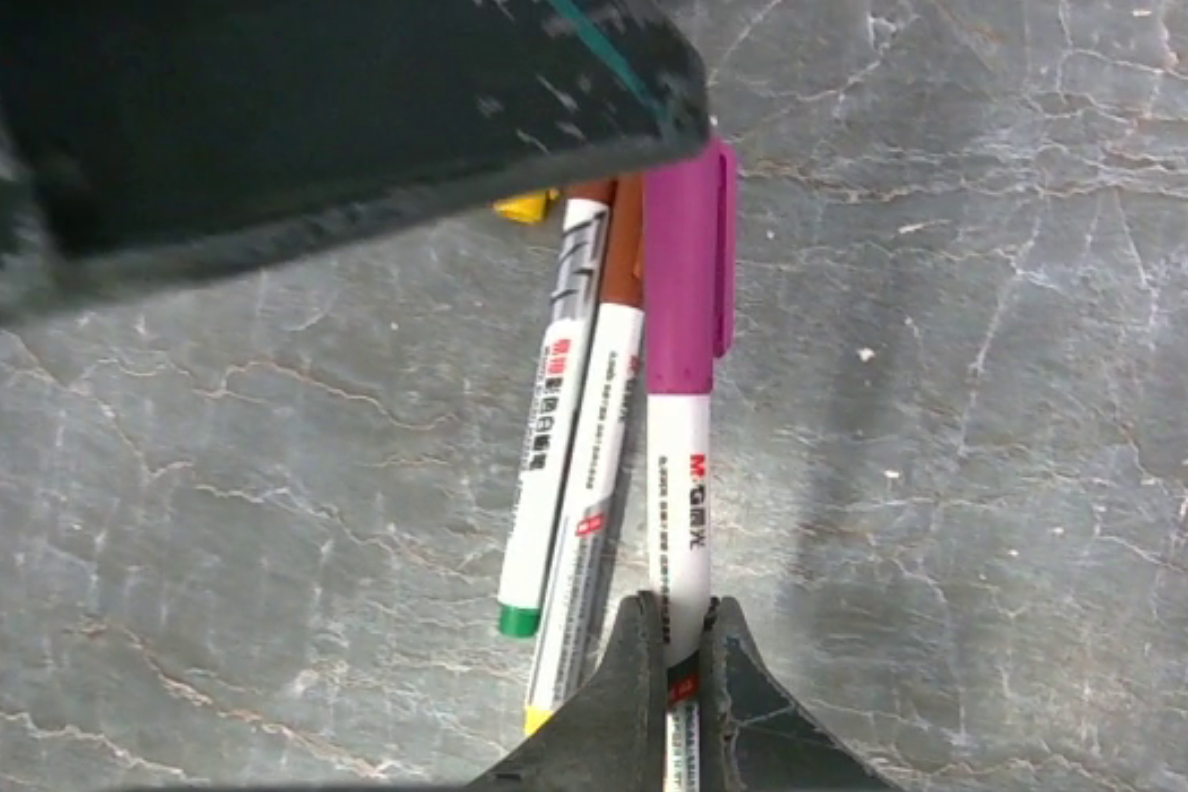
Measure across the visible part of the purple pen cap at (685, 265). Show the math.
Real size ≈ 1.4 cm
Opposite edges: (643, 265), (734, 265)
Size in pixels = 734 - 643 = 91 px
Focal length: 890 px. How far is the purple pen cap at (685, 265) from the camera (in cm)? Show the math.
Depth = focal length × real size / size in pixels = 890 × 1.4 / 91 = 13.7 cm
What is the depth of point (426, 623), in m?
0.22
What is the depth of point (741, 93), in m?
0.19
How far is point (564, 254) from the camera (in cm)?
19.5
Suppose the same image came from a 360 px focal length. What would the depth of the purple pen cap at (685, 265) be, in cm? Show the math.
Depth = focal length × real size / size in pixels = 360 × 1.4 / 91 = 5.5 cm
